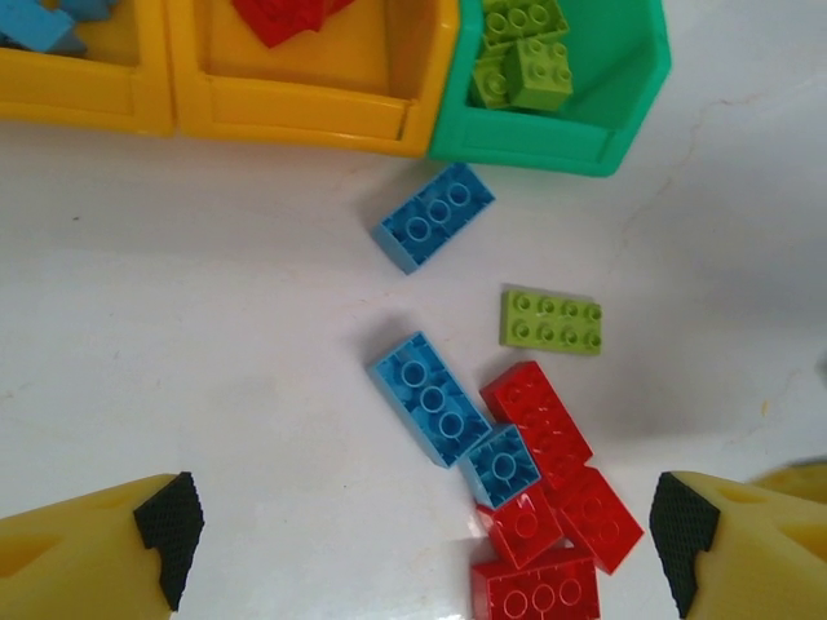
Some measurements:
### How far apart are the fingertips and the lime green brick near (540, 322), in m?
approx. 0.214 metres

### Find how much the bright green bin near (615, 41) is above or below the end effector axis, per the wrist camera. Report lengths in m.
up: 0.085 metres

### Is the orange-yellow bin near (371, 76) positioned less than 0.56 metres from the arm's fingertips? Answer yes or no.
yes

### side-to-side offset of the bright green bin near (615, 41) from fingertips
Report lengths in m.
right: 0.112 metres

### How far does the arm still need to advance before the fingertips are even with the bright green bin near (615, 41), in m?
approx. 0.258 metres

